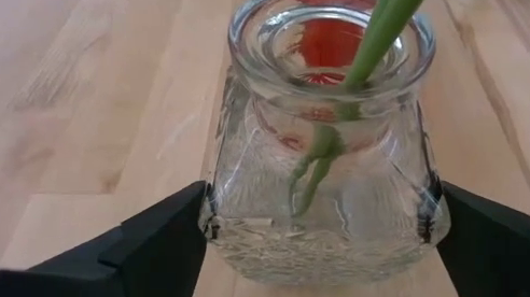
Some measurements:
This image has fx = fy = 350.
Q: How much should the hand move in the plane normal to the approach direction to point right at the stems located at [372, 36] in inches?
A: Right: 0.3 inches, then up: 2.0 inches.
